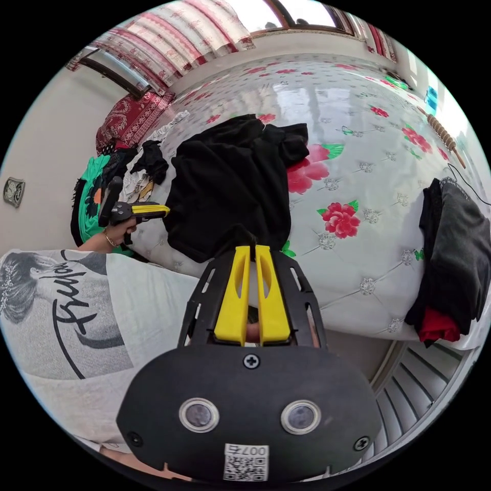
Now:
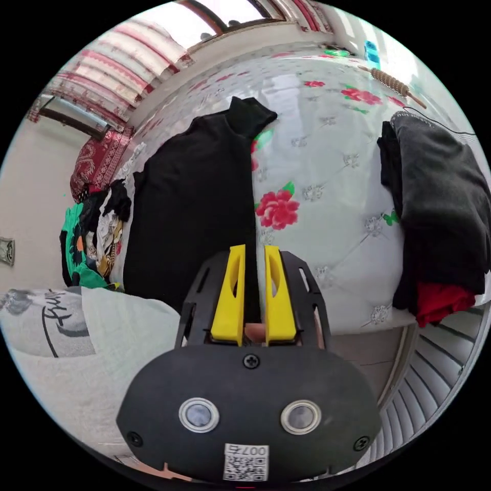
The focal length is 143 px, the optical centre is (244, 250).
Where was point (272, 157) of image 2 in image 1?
[342, 171]
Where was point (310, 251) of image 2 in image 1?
[361, 263]
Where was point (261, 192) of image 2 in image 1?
[329, 199]
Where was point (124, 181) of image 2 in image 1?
[159, 143]
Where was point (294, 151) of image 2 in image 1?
[361, 173]
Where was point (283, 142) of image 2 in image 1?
[352, 161]
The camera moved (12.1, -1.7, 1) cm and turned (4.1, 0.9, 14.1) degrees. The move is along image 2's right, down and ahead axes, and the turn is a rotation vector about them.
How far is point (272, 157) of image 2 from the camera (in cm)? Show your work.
Match in image 1: (342, 171)
Lens distortion: too large to triangulate
Estimated depth ≈ 28.2 cm
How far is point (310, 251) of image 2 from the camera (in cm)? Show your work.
Match in image 1: (361, 263)
Lens distortion: too large to triangulate
Estimated depth ≈ 22.2 cm
